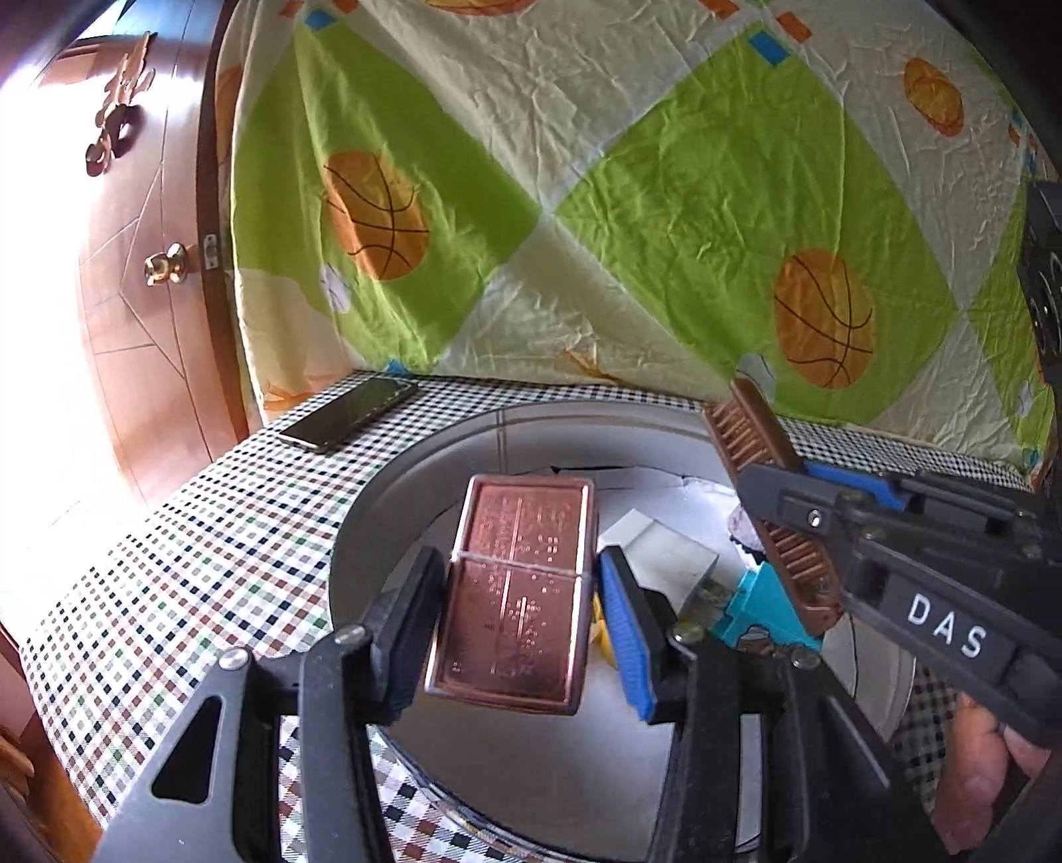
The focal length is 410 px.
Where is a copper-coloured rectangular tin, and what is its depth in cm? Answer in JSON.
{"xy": [514, 585], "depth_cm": 11.2}
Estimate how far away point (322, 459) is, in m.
0.327
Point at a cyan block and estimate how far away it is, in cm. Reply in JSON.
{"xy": [762, 610], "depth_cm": 12.5}
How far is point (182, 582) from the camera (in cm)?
19.0
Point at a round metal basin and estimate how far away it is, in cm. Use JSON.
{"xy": [397, 478], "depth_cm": 21.3}
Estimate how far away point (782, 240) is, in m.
0.305
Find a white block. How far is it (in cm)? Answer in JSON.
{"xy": [656, 551], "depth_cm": 16.1}
